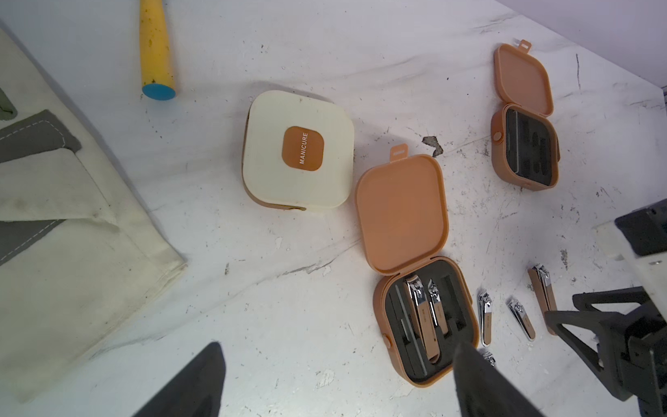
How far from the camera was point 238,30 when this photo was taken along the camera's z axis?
29.8 cm

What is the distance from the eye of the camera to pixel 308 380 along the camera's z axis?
26.0cm

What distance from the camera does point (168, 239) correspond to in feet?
0.807

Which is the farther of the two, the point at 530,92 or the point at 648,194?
the point at 648,194

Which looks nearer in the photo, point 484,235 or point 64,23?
point 64,23

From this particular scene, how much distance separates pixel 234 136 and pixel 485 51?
1.301ft

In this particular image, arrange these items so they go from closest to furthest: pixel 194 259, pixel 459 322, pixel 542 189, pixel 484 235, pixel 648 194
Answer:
pixel 194 259, pixel 459 322, pixel 484 235, pixel 542 189, pixel 648 194

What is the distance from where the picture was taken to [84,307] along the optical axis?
0.218 m

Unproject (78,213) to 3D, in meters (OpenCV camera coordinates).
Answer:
(-0.200, 0.004, 0.222)

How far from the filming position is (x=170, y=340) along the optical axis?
0.768ft

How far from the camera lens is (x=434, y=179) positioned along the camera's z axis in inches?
12.23

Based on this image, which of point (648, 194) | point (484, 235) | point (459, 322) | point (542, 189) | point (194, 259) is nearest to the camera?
point (194, 259)

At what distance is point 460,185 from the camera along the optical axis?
35.6 centimetres

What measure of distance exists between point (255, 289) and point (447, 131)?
30.1cm

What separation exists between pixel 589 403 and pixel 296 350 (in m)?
0.410

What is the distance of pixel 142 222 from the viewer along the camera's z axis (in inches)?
9.26

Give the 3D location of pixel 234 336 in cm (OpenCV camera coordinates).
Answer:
(-8.7, 10.6, 24.8)

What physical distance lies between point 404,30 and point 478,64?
0.424 ft

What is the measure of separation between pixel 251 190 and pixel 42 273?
0.529 feet

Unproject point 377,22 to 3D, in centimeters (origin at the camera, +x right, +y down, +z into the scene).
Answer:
(5.9, -23.0, 35.8)

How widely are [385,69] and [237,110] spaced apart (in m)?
0.192

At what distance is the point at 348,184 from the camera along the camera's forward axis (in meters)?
0.278

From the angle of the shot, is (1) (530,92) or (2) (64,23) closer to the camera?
(2) (64,23)
